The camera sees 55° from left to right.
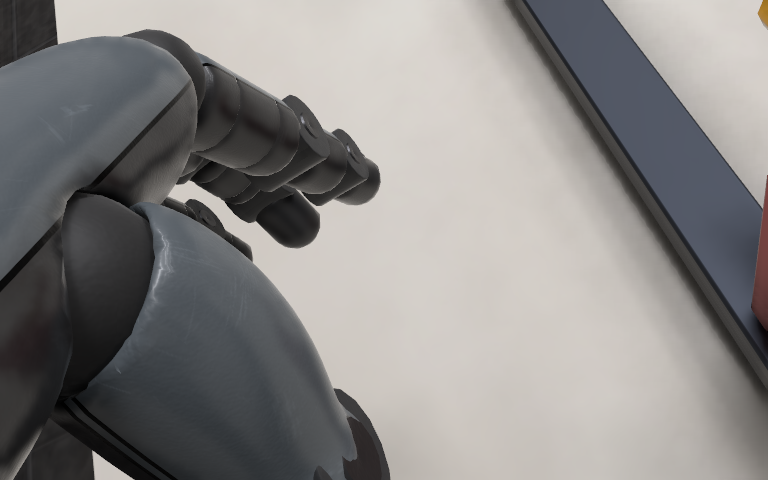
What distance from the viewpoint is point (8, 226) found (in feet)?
0.24

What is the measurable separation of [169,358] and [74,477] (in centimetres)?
148.5

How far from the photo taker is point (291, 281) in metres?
0.41

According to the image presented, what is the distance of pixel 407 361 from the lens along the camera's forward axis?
36.5 centimetres

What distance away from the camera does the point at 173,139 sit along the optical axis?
0.361ft

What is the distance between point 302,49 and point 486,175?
0.577ft

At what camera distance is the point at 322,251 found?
41.5 cm

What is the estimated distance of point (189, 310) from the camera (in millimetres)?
85

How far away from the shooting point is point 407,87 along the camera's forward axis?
446 millimetres

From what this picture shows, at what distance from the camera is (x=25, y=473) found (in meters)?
1.44

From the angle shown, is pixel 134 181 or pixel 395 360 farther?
pixel 395 360

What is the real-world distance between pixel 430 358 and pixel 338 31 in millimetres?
242

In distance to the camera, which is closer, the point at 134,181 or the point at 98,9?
the point at 134,181

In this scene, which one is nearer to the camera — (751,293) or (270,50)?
(751,293)

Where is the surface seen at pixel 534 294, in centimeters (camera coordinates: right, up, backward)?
(7.3, -2.6, -35.6)

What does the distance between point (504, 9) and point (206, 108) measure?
344 mm

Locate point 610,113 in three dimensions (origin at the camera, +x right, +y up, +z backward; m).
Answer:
(0.110, 0.061, -0.356)

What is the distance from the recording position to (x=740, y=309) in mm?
294

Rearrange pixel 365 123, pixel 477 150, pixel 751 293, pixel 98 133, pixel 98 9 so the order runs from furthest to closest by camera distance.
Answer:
pixel 98 9
pixel 365 123
pixel 477 150
pixel 751 293
pixel 98 133

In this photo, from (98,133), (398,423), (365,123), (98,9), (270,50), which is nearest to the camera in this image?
(98,133)

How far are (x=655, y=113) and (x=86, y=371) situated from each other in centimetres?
31.8

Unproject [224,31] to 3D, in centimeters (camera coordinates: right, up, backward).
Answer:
(-11.7, 15.2, -53.6)

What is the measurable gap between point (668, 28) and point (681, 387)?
0.20 metres
